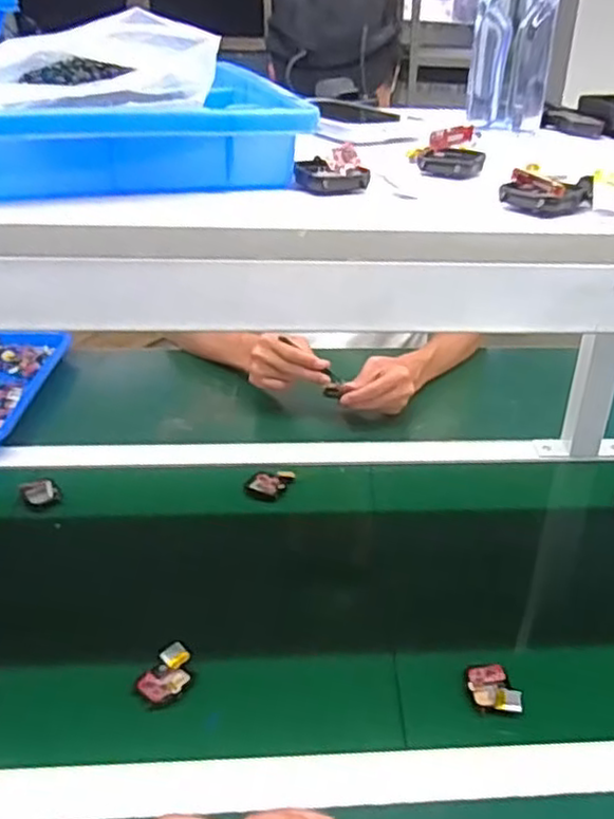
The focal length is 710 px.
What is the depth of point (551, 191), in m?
0.376
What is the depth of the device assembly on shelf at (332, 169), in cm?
39.8
